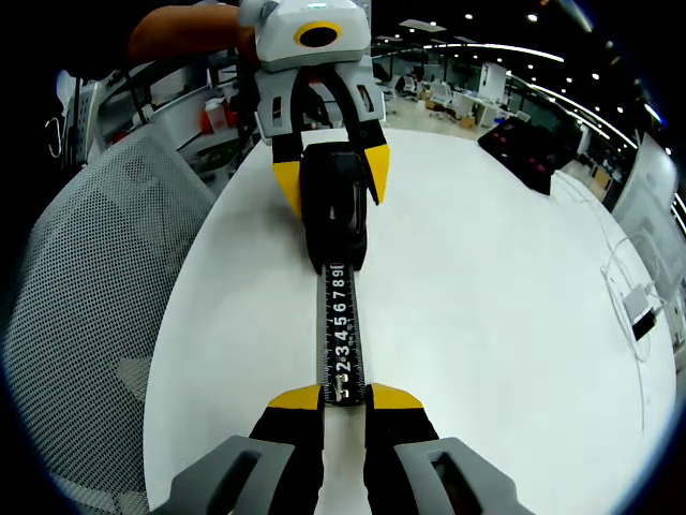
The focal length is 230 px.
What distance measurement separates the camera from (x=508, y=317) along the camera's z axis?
0.148 meters

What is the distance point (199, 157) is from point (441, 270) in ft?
5.713

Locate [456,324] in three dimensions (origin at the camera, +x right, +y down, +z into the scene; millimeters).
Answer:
(81, 38, 148)

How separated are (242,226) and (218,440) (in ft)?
0.642

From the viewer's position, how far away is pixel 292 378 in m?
0.129

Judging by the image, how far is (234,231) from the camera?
0.213 m

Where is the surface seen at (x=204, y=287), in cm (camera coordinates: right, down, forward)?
(-12.3, 1.2, 17.2)

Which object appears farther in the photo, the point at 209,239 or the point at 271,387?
the point at 209,239

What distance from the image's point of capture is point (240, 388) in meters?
0.123

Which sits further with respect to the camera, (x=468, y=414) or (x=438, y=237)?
(x=438, y=237)

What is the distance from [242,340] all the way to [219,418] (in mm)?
59

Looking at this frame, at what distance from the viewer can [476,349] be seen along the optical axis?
136mm

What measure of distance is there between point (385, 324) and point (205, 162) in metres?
1.618

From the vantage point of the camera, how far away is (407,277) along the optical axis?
177 mm

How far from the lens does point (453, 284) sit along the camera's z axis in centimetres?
17.0

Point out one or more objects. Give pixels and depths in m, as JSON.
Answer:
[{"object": "black tape measure case", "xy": [333, 209], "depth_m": 0.157}, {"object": "blade", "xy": [341, 334], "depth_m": 0.137}]

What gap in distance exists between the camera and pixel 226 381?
12.5 cm

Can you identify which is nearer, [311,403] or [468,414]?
[311,403]
